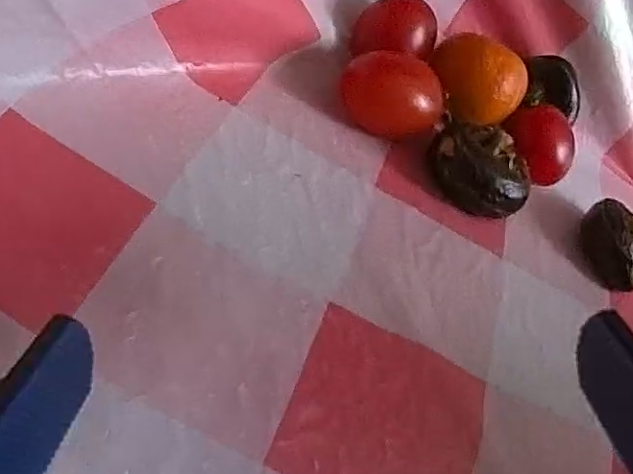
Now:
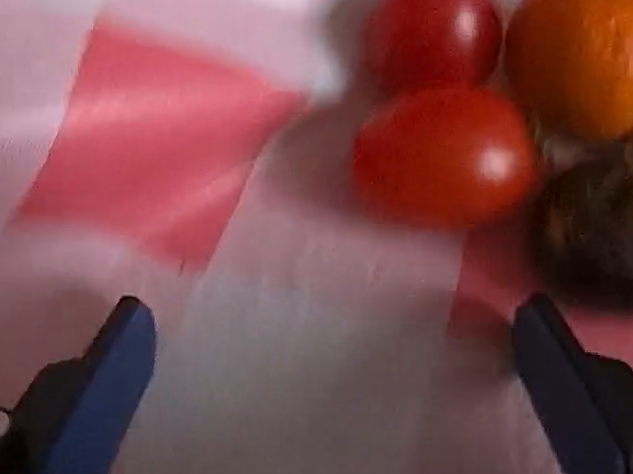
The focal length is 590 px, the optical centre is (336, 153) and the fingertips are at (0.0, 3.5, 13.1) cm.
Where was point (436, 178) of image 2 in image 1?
[386, 100]
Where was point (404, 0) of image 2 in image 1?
[388, 8]
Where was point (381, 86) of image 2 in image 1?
[359, 50]
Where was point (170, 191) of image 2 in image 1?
[217, 54]
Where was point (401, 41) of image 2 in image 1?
[383, 28]
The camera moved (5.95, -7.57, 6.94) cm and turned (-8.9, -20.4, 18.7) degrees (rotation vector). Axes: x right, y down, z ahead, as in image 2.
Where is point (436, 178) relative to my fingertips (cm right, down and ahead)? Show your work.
In image 1: (386, 100)
Lens distortion: small
Without the rotation = (386, 100) rotated by (8.9, 20.4, -18.7) degrees = (576, -56)
Parallax in y = -56 - 178 = -234 px
Pixels from centre = -56 - 153 = -209 px
Depth = (focal length * move down - pixels from centre * move ahead) / parallax = (590 * (-7.57) - (-209) * 6.94) / (-234) = (-4466.3 - (-1450.46)) / (-234) = -3015.84 / (-234) = 12.9 cm
Right of the camera = (x - centre x) * depth / focal length = (436 - 336) * 12.9 / 590 = 2.2 cm
Down from the camera = (y - centre y) * depth / focal length = (178 - 153) * 12.9 / 590 = 0.5 cm
From the fingertips = (right, down, depth) - fingertips = (2.2, 0.5, 12.9) - (0.0, 3.5, 13.1) = (2.2, -3.0, -0.2) cm
If I closed now, would that point be between the fingertips? no
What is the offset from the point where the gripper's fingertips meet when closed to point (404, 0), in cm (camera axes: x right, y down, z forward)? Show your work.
In image 1: (388, 8)
Lens distortion: small
Without the rotation = (388, 8) rotated by (8.9, 20.4, -18.7) degrees = (546, -159)
Parallax in y = -159 - 0 = -159 px
Pixels from centre = -159 - 153 = -312 px
Depth = (focal length * move down - pixels from centre * move ahead) / parallax = (590 * (-7.57) - (-312) * 6.94) / (-159) = (-4466.3 - (-2165.28)) / (-159) = -2301.02 / (-159) = 14.5 cm
Right of the camera = (x - centre x) * depth / focal length = (404 - 336) * 14.5 / 590 = 1.7 cm
Down from the camera = (y - centre y) * depth / focal length = (0 - 153) * 14.5 / 590 = -3.8 cm
From the fingertips = (right, down, depth) - fingertips = (1.7, -3.8, 14.5) - (0.0, 3.5, 13.1) = (1.7, -7.3, 1.4) cm
If I closed now, would that point be between the fingertips? no
